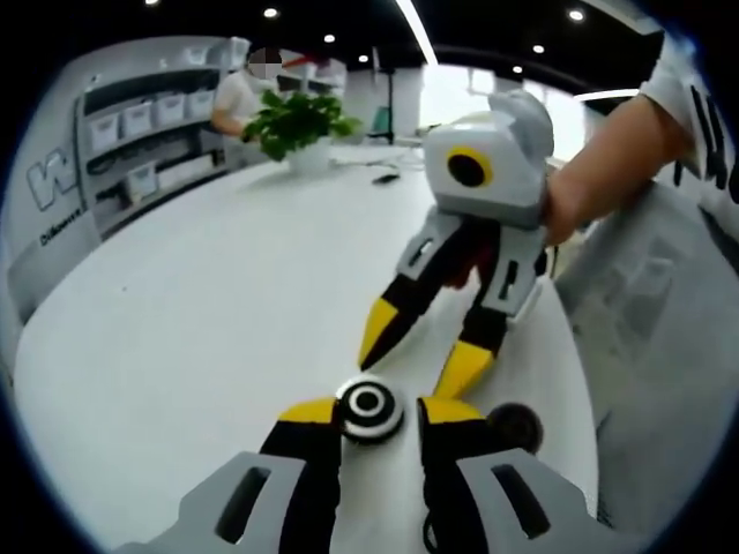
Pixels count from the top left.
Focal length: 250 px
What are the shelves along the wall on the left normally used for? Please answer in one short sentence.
They are normally used for storing and organising items.
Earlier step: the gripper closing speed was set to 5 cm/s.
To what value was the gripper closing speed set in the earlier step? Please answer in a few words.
5 cm/s.
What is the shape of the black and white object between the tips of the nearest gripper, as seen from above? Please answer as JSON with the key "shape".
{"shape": "round"}
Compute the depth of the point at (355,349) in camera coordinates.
around 18.1 cm
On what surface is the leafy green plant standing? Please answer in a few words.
A white table.
